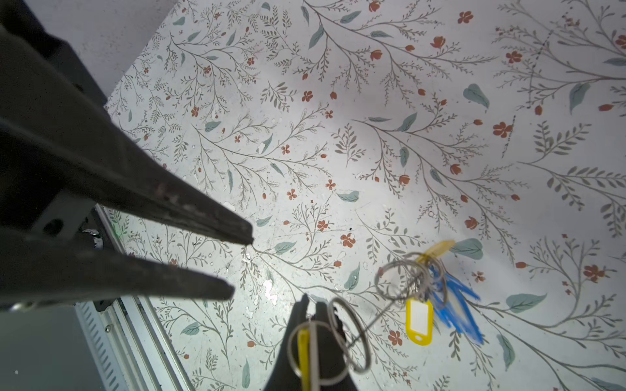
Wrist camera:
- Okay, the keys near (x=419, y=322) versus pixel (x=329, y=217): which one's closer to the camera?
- It looks like the keys near (x=419, y=322) is nearer.
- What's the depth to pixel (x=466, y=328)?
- The depth is 21.4 cm.
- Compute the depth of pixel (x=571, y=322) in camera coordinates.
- Roughly 19.2 cm.
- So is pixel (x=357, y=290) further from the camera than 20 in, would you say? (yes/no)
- no
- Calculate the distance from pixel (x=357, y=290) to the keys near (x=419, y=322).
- Estimated: 6.6 cm.
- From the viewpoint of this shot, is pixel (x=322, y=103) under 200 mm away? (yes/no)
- no
